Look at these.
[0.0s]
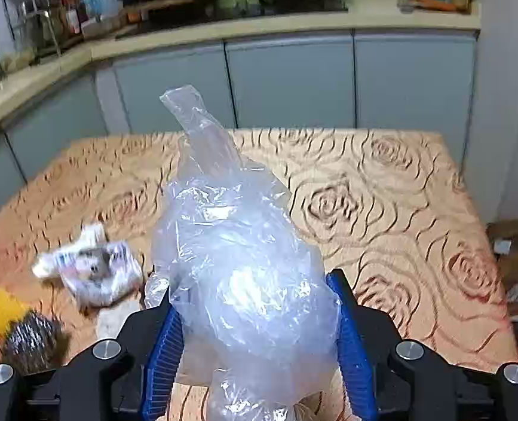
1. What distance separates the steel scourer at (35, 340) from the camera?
24.1 cm from the camera.
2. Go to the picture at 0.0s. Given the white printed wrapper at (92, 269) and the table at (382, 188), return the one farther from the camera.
The table, by depth.
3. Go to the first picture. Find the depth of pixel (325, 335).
About 10.6 cm.
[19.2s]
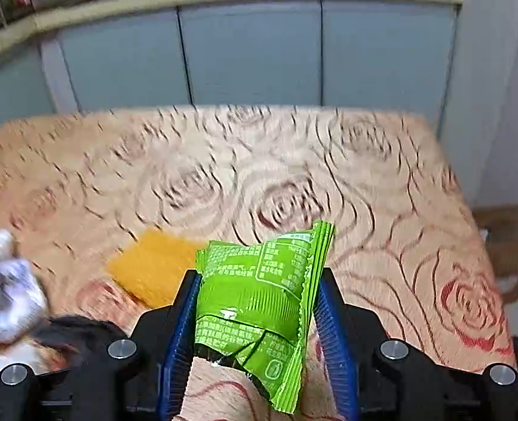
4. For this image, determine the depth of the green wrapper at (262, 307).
Close to 10.0 cm.
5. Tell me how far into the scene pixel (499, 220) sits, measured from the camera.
It's 88.0 cm away.
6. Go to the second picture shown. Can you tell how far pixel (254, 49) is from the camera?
Maybe 88.2 cm.
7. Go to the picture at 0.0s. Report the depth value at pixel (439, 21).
The depth is 84.1 cm.
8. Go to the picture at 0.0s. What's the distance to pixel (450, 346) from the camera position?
About 23.9 cm.
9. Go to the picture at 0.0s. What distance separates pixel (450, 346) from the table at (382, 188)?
approx 21.5 cm
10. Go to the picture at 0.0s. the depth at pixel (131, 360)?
Looks like 7.6 cm.
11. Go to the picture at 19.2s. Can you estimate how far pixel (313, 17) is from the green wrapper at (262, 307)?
The distance is about 89.1 cm.
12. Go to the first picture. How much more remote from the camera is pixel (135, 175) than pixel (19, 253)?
That's about 11.6 cm.
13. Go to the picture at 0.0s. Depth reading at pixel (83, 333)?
The camera is 29.2 cm from pixel (83, 333).
